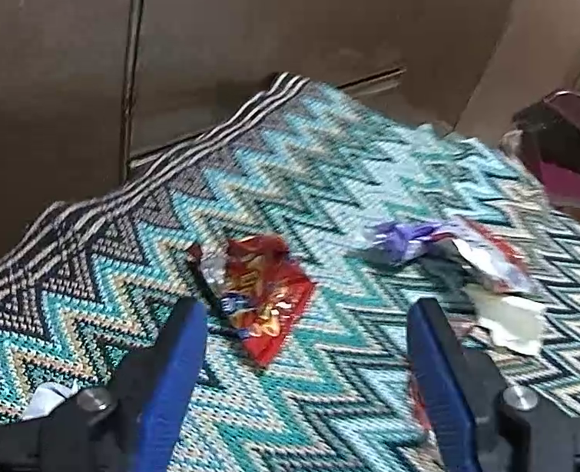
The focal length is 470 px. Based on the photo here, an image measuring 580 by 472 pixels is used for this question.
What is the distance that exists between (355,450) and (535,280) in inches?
10.28

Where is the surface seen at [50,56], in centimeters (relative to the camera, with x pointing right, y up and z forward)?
(-18.7, 13.3, 31.2)

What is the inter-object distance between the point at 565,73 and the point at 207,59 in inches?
43.54

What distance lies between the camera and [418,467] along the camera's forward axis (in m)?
0.263

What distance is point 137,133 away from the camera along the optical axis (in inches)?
17.44

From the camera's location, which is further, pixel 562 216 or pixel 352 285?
pixel 562 216

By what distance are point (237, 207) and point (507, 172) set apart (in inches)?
12.61

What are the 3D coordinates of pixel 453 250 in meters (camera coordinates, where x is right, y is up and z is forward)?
(0.129, -0.013, 0.359)

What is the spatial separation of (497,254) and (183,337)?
1.079ft

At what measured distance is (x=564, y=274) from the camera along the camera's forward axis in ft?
1.408

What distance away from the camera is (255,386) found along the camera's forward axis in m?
0.282

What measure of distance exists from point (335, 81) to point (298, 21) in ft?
0.553

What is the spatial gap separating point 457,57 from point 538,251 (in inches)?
29.03

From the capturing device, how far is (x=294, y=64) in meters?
0.568

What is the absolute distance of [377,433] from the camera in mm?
276

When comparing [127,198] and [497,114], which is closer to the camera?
[127,198]

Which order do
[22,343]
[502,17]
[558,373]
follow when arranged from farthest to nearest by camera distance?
[502,17]
[558,373]
[22,343]

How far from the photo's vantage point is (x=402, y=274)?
1.249 ft

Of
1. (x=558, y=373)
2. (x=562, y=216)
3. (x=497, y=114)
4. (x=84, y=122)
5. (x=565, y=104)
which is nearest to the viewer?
(x=558, y=373)

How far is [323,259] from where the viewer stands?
0.372 m

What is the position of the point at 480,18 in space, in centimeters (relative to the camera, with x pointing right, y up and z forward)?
(45.8, 51.3, 98.1)

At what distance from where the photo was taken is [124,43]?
358 mm

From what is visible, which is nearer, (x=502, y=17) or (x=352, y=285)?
(x=352, y=285)
